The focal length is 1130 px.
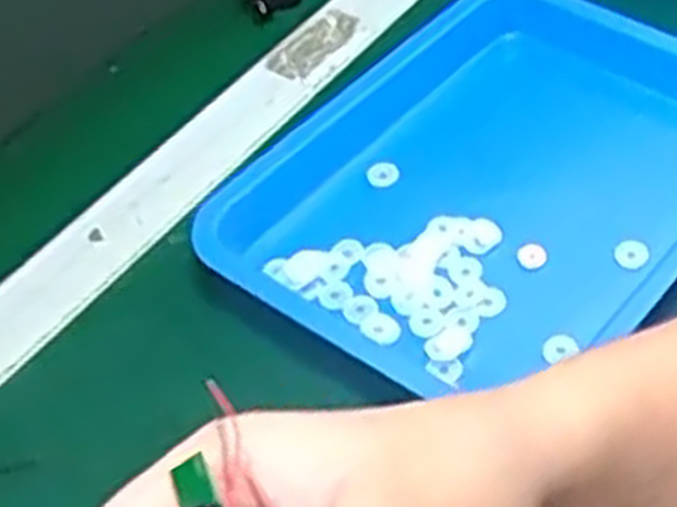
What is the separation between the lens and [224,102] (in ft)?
2.300

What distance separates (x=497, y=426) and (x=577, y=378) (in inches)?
1.85

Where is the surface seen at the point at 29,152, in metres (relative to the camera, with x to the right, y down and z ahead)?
(-0.173, -0.057, 0.694)

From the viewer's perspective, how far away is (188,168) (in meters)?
0.666

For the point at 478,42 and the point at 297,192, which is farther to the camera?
the point at 478,42

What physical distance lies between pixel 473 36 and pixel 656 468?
41.3 cm

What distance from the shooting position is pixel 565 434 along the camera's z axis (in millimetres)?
302

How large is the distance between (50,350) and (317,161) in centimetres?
16.7

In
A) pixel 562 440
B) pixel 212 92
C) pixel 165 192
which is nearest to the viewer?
pixel 562 440

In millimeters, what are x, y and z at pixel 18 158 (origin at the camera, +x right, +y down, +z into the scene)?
(-178, -54, 691)

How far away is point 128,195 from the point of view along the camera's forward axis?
0.649m

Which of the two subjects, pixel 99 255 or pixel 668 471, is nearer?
pixel 668 471

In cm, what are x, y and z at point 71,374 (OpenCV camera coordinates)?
(-12.7, 5.9, 57.7)

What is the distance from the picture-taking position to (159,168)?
663mm

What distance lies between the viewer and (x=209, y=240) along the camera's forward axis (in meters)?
0.593

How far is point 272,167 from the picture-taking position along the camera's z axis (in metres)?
0.622

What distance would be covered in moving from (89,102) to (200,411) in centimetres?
23.1

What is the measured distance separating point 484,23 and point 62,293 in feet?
0.956

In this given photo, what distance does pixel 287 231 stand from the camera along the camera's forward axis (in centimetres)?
62.3

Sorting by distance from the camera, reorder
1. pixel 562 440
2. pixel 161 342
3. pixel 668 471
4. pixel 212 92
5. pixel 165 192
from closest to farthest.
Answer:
pixel 562 440
pixel 668 471
pixel 161 342
pixel 165 192
pixel 212 92

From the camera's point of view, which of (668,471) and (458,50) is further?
(458,50)

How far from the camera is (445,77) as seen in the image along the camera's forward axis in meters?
0.673

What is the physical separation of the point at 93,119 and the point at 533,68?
260mm
